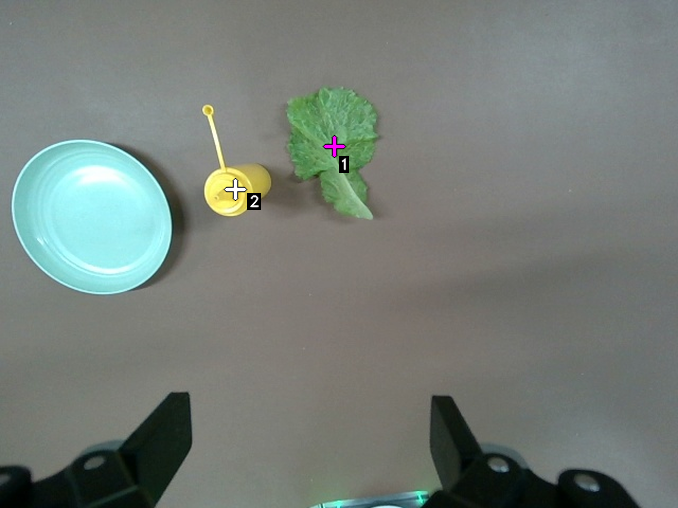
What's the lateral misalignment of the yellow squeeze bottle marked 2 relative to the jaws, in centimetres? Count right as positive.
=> -8.7
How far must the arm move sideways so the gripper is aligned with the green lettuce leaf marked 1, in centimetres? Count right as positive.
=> 0.5
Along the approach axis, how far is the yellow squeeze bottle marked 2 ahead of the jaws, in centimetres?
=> 23.8
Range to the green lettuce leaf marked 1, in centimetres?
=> 50.5
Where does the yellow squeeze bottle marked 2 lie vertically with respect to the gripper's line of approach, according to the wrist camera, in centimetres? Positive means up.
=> 9.5
